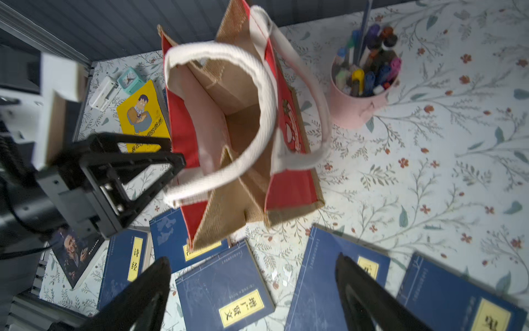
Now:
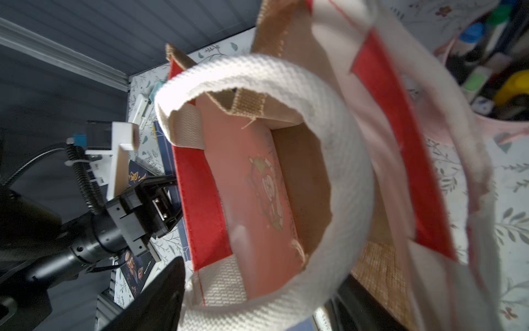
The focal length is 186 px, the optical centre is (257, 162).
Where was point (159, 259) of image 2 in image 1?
[109, 237]
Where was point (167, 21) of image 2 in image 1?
[147, 17]
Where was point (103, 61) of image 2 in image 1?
[66, 42]
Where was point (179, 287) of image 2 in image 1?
on the gripper
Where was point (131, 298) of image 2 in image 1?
[66, 288]
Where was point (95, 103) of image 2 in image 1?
hidden
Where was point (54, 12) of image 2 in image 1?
out of view
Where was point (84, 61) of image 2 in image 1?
[44, 36]
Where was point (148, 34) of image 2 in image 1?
[126, 25]
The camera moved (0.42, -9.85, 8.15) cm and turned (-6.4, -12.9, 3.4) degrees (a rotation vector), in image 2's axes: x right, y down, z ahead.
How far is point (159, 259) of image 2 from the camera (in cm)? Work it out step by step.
Match in image 1: (109, 237)
Lens distortion: small, but non-square pixels can throw off triangulation
Depth ≈ 49.2 cm
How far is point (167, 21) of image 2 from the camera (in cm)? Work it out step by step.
Match in image 1: (147, 17)
Lens distortion: small, but non-square pixels can throw off triangulation
Depth ≈ 41.9 cm
